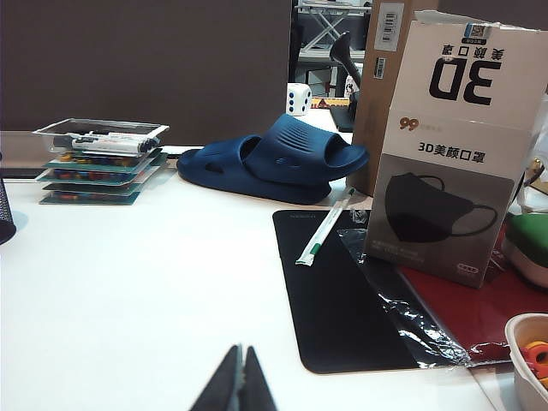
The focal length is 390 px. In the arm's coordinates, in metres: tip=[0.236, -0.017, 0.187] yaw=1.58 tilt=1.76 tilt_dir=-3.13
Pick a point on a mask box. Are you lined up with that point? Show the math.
Mask box: at (473, 77)
Where the gripper would land if lowered straight down: below the picture
Offset right in the picture ≈ 0.171 m
Offset up in the picture ≈ 0.281 m
Picture right, in the arm's axes = (cos(yaw), sin(yaw)) = (cos(1.58), sin(1.58)) = (-0.009, 1.000)
Picture up, in the arm's axes = (-sin(yaw), cos(yaw)) = (-1.000, -0.009)
Move = offset right × picture right + offset up × picture up = 0.171 × (-0.009, 1.000) + 0.281 × (-1.000, -0.009) = (-0.283, 0.168) m
Goal = tip + move = (0.236, -0.017) + (-0.283, 0.168) = (-0.047, 0.151) m
Length of the move = √((-0.283)² + 0.168²) = 0.329 m
Lined up (within 0.02 m)? 0.329 ≥ 0.02, so no
